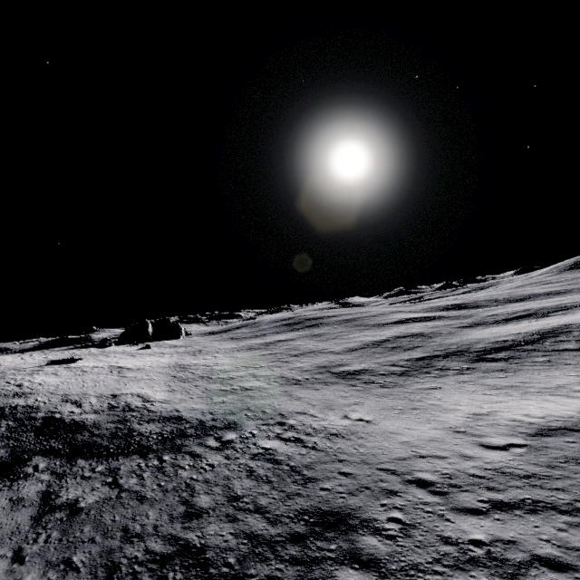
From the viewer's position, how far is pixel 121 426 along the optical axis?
24.1 metres

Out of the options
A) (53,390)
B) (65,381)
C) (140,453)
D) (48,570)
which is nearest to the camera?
(48,570)

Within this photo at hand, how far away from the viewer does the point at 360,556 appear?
969cm

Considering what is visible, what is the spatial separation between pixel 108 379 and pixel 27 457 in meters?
17.4

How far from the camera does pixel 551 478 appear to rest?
11508 mm

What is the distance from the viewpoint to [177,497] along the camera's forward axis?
48.3 feet

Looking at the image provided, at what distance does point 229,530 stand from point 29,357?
62.4 meters

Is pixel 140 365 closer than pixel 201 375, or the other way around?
pixel 201 375

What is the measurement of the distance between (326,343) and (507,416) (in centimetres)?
3700

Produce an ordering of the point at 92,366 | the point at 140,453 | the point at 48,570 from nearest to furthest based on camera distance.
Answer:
the point at 48,570, the point at 140,453, the point at 92,366

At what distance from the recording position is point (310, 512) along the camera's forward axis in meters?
12.2

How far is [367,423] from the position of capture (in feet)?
63.6

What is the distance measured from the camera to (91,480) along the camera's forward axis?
17.3 m

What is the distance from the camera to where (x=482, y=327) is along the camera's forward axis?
152ft

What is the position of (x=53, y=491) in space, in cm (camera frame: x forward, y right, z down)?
(1666, -1356, 1158)

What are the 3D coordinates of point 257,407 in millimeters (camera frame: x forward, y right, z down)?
(25344, -2812, 10256)

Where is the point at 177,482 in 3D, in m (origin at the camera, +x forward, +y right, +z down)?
(16.00, -6.22, 10.62)

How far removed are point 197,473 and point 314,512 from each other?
7.81 m

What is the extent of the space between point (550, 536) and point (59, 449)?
27.9 metres

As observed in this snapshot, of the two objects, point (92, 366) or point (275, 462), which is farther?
point (92, 366)

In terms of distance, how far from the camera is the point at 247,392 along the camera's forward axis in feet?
97.3

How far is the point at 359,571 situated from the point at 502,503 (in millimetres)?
5964

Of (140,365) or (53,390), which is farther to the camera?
(140,365)
